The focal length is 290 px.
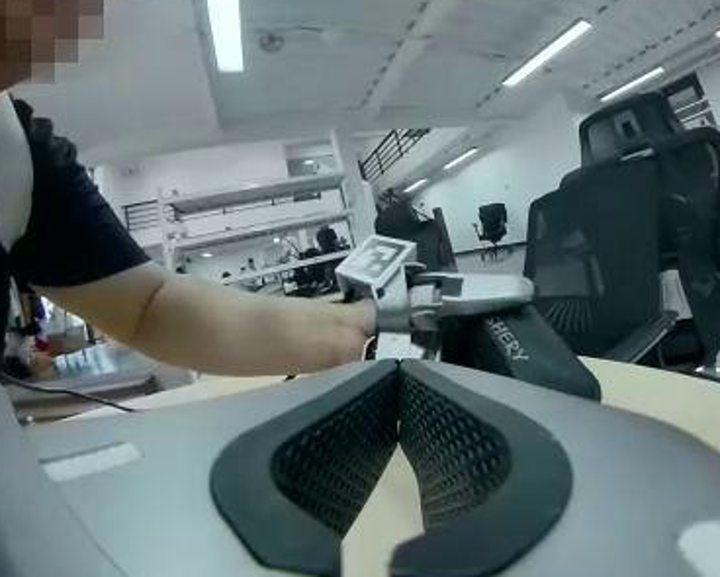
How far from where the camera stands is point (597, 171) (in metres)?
0.624

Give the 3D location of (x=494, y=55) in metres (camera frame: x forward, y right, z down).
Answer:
(2.586, 1.585, -2.753)

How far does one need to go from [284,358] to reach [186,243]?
9.519ft

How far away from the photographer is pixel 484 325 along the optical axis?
0.783ft

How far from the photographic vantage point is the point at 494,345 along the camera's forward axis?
0.748ft

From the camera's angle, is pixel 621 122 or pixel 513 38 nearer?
pixel 621 122

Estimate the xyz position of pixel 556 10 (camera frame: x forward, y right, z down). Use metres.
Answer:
(1.760, 2.010, -2.795)

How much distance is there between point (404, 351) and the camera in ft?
0.819

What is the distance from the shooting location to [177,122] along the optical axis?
286.4 centimetres

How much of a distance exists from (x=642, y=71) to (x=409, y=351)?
19.855 ft

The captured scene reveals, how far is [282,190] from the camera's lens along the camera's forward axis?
3.226m

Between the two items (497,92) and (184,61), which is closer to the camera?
(184,61)

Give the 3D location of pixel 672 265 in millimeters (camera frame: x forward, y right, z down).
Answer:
(554, 845, -14)

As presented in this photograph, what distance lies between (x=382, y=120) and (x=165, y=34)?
2.893m

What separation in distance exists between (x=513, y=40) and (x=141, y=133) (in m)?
4.520

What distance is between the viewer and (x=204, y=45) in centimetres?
168.4

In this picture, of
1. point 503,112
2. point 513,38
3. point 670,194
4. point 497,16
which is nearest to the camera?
point 670,194

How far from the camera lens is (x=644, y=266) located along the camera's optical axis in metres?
0.491

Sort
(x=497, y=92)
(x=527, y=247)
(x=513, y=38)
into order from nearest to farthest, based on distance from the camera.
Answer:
(x=527, y=247) < (x=513, y=38) < (x=497, y=92)

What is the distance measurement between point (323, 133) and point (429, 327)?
155.95 inches

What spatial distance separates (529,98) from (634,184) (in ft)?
15.663

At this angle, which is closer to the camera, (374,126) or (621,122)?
(621,122)

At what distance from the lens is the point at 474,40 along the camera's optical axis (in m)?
2.300
